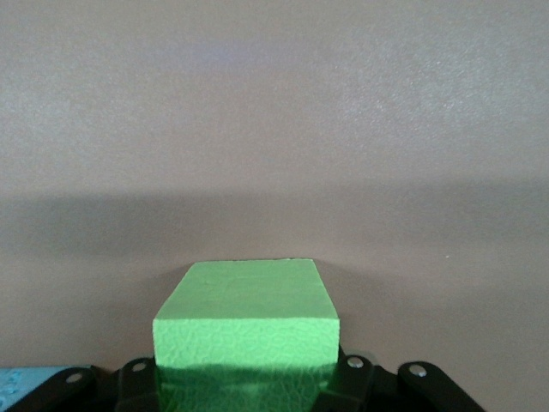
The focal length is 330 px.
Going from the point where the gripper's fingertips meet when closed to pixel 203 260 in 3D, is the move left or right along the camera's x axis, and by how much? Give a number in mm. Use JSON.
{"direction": "left", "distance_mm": 26}

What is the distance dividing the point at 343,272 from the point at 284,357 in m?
0.069

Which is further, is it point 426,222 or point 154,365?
point 426,222

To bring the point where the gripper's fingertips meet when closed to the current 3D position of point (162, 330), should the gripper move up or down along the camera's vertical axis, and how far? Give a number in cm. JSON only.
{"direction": "up", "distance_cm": 1.9}

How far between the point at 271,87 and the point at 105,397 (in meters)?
0.138

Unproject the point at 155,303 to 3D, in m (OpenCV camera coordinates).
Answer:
(-0.063, 0.050, 0.173)

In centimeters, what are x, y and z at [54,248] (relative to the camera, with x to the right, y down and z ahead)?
(-11.4, 2.1, 16.9)

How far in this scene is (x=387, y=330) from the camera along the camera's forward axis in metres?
0.174

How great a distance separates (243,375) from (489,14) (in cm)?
18.5

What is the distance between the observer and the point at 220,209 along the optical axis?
0.541ft

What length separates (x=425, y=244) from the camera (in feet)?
0.547

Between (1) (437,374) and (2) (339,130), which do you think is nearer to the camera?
(1) (437,374)

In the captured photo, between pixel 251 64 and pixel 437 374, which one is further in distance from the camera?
pixel 251 64

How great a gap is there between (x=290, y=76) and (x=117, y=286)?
5.38 inches

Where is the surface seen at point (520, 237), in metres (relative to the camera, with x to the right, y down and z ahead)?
(0.123, 0.015, 0.165)

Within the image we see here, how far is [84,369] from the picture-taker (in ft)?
0.358

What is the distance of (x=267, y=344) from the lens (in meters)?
0.110

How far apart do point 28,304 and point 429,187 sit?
0.707ft

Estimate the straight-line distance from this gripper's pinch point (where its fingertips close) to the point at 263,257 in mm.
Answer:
35

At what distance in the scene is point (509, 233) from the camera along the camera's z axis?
0.165 metres

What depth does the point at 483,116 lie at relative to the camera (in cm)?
15.6

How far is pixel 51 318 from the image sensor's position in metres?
0.175

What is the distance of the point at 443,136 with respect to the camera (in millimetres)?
158

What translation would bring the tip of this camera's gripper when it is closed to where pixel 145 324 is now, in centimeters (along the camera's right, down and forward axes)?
(-5.9, 0.3, 1.1)

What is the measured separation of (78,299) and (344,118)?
0.165 m
